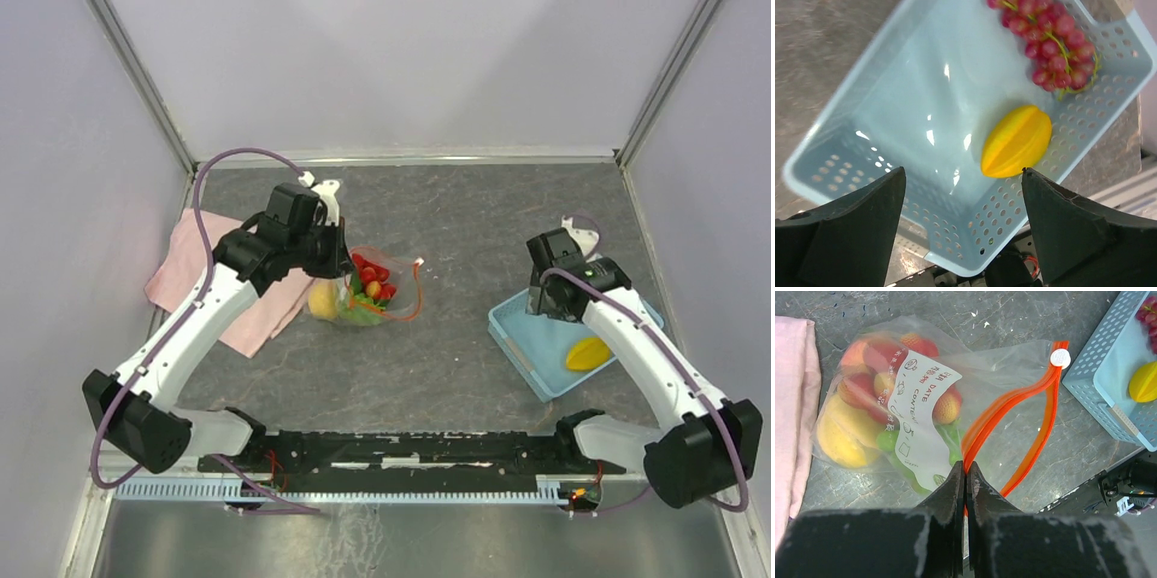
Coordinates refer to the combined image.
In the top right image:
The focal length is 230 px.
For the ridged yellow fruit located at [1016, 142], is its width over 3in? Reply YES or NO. NO
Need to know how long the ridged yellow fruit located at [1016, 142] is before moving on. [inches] close to 3.7in
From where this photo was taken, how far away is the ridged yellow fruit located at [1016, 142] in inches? It's about 10.0in away.
